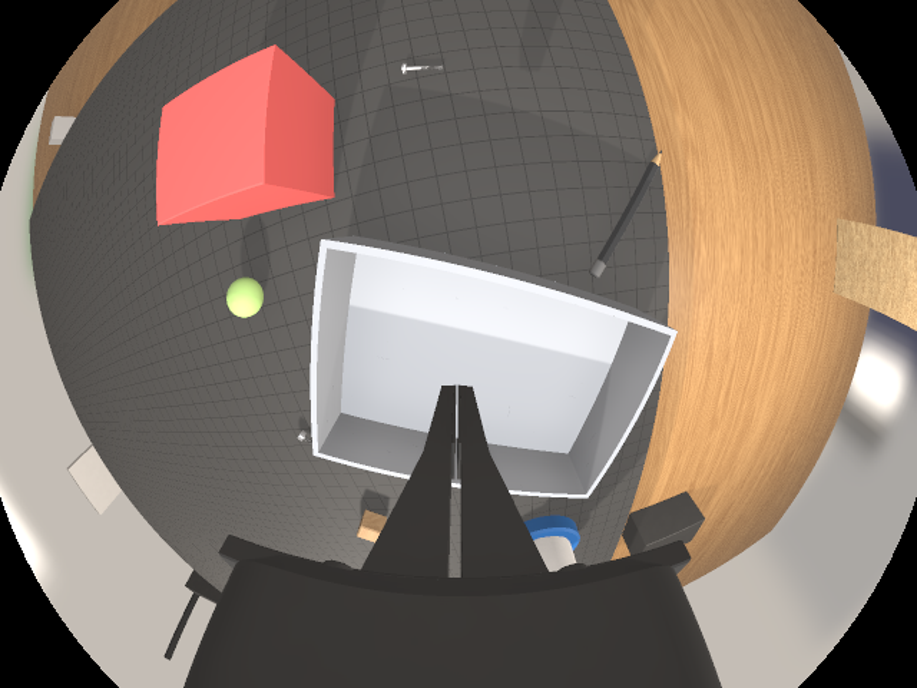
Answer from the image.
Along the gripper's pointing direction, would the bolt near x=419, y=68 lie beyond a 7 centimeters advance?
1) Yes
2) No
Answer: 1
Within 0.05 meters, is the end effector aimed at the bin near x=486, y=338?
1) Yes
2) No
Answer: 1
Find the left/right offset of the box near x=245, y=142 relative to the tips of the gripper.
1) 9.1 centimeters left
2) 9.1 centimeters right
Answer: 1
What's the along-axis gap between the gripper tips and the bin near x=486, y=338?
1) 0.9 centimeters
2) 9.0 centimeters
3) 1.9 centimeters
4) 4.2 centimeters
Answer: 2
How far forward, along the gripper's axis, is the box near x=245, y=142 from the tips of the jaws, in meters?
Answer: 0.013 meters
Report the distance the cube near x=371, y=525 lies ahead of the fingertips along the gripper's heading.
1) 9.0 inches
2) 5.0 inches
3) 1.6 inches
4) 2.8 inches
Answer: 4
